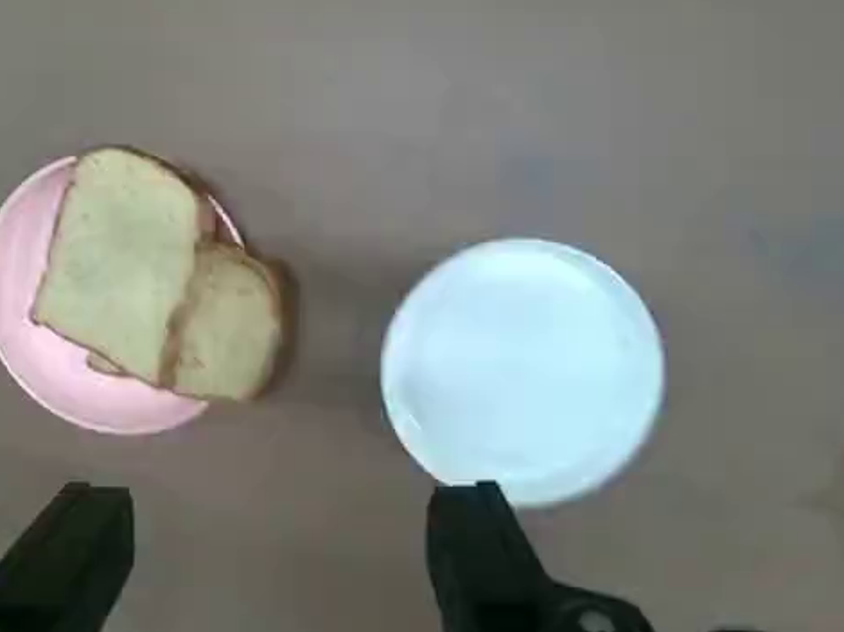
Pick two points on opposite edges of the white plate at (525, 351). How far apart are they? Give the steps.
Physical size: about 18.9 cm
Edge pixels: (390, 328), (658, 411)
Size in pixels = sqrt((658 - 390)^2 + (411 - 328)^2) = 281 px
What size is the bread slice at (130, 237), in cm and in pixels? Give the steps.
Physical size: about 14.1 cm
Edge pixels: (96, 351), (154, 160)
Size in pixels = sqrt((154 - 96)^2 + (351 - 160)^2) = 200 px
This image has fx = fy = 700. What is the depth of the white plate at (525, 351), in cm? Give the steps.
Depth = focal length * physical size / size in pixels = 700 * 18.9 / 281 = 47.1 cm
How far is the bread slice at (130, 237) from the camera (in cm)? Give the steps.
Depth = focal length * physical size / size in pixels = 700 * 14.1 / 200 = 49.4 cm
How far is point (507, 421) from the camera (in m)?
0.485
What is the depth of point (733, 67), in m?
0.441
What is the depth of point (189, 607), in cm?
54.0
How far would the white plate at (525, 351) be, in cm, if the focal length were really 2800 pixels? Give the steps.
Depth = focal length * physical size / size in pixels = 2800 * 18.9 / 281 = 188.3 cm
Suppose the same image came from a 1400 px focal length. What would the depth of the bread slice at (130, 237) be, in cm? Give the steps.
Depth = focal length * physical size / size in pixels = 1400 * 14.1 / 200 = 98.7 cm
